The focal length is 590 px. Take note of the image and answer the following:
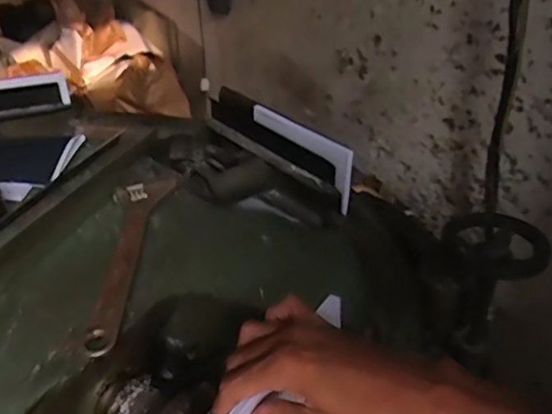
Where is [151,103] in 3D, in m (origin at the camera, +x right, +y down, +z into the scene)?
(-0.538, -0.445, 2.519)

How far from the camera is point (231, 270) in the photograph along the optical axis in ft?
2.39

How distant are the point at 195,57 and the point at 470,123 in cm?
168.1

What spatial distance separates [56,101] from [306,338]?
1.10 metres

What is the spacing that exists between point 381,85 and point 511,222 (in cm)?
97.2

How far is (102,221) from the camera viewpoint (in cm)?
77.8

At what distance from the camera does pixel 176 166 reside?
120.6 cm

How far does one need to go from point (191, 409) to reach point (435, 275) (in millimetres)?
429

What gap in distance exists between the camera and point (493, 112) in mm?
1303

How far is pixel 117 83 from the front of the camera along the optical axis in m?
2.69

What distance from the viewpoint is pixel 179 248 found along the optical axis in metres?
0.74

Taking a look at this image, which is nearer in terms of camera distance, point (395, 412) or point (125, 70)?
point (395, 412)

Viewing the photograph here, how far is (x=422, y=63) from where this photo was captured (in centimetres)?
146.2

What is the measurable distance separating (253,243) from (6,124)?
74.3cm

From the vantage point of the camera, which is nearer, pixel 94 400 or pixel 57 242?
pixel 94 400

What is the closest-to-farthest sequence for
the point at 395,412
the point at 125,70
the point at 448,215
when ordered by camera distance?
1. the point at 395,412
2. the point at 448,215
3. the point at 125,70

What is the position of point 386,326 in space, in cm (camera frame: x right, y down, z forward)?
(13.1, 14.2, 69.9)

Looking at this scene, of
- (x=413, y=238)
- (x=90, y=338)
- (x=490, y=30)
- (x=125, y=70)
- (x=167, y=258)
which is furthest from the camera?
(x=125, y=70)

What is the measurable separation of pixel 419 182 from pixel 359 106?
1.054 feet

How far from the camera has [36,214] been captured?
29.45 inches

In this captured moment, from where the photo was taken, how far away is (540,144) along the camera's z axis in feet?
4.05

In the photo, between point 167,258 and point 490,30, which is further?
point 490,30

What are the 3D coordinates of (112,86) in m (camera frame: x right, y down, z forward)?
(-0.756, -0.555, 2.695)
